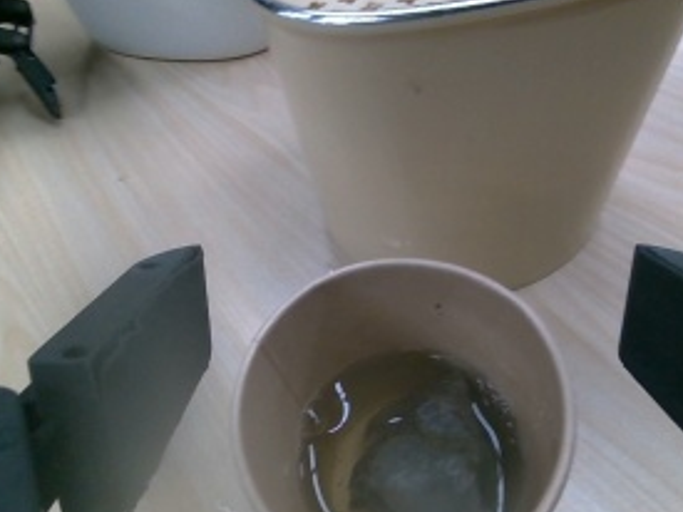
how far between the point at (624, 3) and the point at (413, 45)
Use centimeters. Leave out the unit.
5.3
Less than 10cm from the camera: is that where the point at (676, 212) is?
no
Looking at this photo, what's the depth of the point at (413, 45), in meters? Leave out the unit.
0.129
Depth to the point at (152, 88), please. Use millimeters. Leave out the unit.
364
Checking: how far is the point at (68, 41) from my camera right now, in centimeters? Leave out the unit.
42.8
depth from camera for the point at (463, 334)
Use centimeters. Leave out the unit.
14.9
